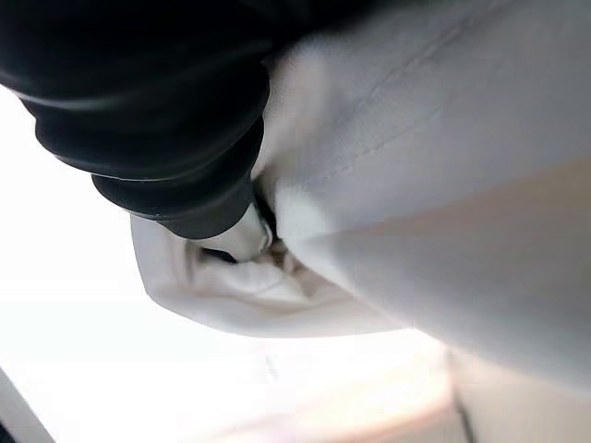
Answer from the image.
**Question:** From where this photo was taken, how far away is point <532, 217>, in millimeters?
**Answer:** 62 millimeters

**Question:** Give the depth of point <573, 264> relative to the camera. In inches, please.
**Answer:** 2.4 inches

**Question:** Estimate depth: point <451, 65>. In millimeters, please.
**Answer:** 57 millimeters

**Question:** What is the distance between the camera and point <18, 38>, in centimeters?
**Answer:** 4.1 centimeters

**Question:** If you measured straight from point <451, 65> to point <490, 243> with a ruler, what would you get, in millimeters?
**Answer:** 39 millimeters

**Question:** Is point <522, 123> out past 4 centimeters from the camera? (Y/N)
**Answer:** Y

